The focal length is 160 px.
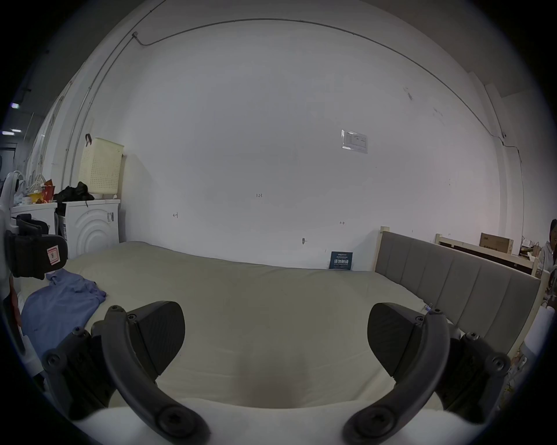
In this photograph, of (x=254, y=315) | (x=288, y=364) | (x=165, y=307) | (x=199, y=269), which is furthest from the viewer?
(x=199, y=269)

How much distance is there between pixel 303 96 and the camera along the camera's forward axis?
1.02 meters

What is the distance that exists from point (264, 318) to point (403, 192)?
1.39 m

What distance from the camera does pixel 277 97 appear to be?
102.3 centimetres

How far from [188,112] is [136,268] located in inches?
47.55

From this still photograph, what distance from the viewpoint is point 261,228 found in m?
1.12

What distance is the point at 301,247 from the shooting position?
1140 millimetres

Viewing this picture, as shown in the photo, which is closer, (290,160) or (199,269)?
(199,269)

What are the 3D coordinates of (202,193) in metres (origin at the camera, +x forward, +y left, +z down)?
(1.089, 0.546, -0.212)

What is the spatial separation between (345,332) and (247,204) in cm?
92.9

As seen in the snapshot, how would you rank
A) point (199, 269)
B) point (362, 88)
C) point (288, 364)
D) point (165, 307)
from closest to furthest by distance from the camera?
point (165, 307) < point (288, 364) < point (199, 269) < point (362, 88)

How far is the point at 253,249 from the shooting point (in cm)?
113.1

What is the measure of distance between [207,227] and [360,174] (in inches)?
46.77

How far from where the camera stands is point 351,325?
485 mm

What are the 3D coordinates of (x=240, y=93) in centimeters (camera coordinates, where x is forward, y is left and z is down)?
(101.1, 30.0, -101.7)

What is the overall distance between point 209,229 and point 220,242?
12.6cm

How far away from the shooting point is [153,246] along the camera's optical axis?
1048 millimetres

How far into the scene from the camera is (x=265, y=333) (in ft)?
1.43

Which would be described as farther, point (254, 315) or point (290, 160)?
point (290, 160)

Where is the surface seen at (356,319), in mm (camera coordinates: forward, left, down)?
(519, -301, 371)

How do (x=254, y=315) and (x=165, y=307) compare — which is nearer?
(x=165, y=307)

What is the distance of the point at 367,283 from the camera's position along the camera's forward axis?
84.1cm

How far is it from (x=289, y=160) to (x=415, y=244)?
3.134ft
